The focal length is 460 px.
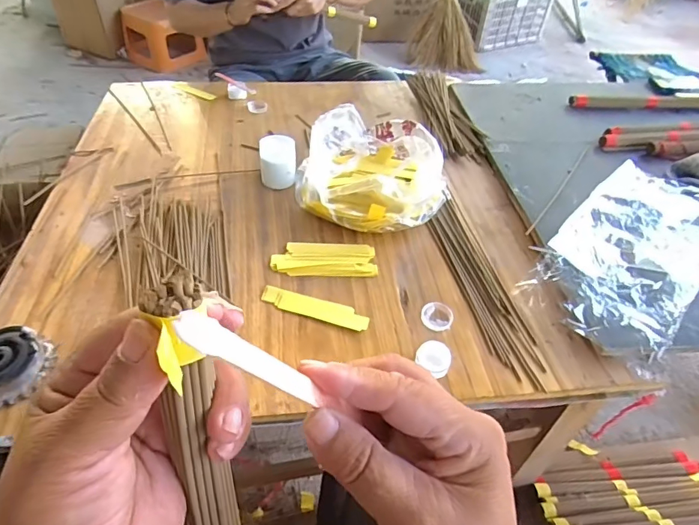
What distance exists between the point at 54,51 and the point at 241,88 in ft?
5.042

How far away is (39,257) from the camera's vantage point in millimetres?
579

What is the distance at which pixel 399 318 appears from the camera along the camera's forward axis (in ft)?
1.822

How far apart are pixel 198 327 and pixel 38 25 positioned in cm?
265.1

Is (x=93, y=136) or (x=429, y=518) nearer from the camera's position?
(x=429, y=518)

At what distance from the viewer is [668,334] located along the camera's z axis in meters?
0.529

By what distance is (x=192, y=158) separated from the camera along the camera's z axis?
0.759 m

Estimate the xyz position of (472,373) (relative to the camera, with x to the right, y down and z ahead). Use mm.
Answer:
(136, 123, 511)

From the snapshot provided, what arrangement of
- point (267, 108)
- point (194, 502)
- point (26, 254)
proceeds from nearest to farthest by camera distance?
1. point (194, 502)
2. point (26, 254)
3. point (267, 108)

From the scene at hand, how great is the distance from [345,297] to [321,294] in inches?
1.17

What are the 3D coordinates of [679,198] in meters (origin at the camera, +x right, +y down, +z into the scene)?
(0.486, -0.094, 0.685)

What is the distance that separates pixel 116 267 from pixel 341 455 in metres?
0.505

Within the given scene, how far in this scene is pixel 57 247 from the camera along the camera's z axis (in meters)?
0.596

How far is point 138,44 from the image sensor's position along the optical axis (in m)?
1.920

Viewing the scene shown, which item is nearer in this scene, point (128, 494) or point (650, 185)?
point (128, 494)

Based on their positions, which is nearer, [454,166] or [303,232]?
[303,232]

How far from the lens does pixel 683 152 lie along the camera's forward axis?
81.3 centimetres

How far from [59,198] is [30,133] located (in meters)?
1.084

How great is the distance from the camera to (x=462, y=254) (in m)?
0.637

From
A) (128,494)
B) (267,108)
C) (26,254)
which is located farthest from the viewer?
(267,108)

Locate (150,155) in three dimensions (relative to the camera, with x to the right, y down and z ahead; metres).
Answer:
(-0.334, -0.180, 0.756)

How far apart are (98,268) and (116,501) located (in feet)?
1.601

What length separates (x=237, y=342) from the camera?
152 millimetres
